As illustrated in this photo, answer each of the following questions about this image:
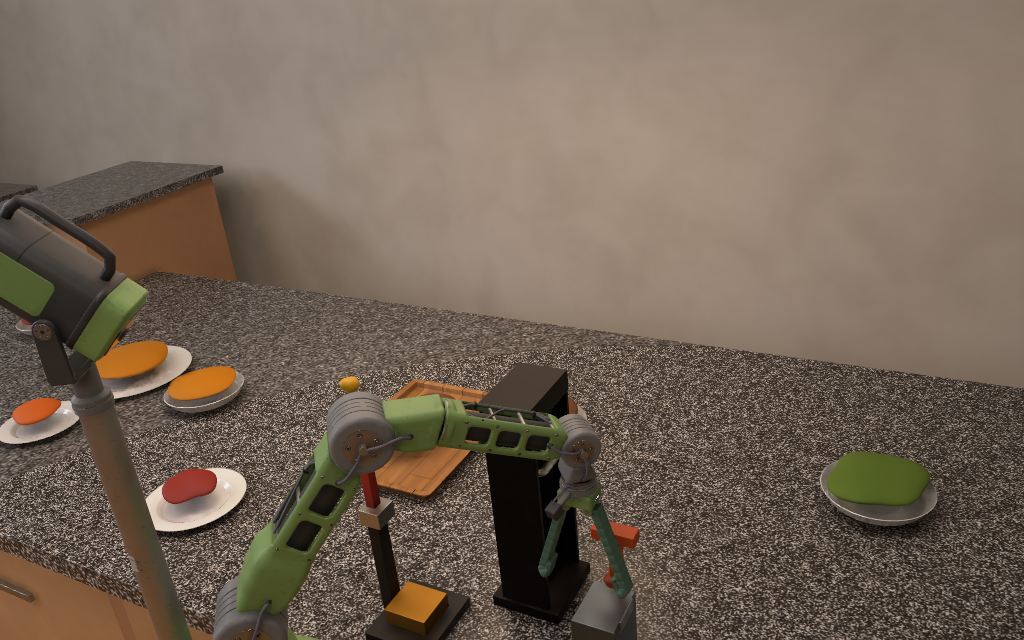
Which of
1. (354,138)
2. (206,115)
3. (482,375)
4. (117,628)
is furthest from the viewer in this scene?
(206,115)

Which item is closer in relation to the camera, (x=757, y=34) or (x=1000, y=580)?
(x=1000, y=580)

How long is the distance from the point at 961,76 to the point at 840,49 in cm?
43.1

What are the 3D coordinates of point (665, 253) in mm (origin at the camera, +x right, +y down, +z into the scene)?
(706, -306, 3817)

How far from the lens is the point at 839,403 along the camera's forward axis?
262.8cm

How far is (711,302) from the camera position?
381.3 centimetres

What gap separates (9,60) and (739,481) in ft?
17.784

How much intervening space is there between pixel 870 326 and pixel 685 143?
1.104m

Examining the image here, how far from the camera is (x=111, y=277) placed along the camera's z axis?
1.209 m

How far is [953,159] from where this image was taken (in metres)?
3.114

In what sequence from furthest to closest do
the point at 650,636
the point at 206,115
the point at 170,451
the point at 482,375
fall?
the point at 206,115
the point at 482,375
the point at 170,451
the point at 650,636

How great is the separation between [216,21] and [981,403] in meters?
4.048

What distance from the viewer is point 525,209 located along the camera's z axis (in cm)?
406.6

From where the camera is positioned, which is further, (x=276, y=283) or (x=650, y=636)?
(x=276, y=283)

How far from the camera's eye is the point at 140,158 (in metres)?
5.209

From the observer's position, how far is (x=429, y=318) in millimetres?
3508

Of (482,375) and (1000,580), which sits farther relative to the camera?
(482,375)

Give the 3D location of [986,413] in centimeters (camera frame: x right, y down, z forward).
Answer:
(143.3, 28.2, 250.5)

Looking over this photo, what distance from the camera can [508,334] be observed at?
3298 mm

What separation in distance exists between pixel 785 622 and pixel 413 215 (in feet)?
10.020

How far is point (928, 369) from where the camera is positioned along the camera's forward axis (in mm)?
3481

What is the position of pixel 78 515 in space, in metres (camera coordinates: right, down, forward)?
(-1.277, 0.576, 2.445)

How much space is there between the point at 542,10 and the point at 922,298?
200.0 cm
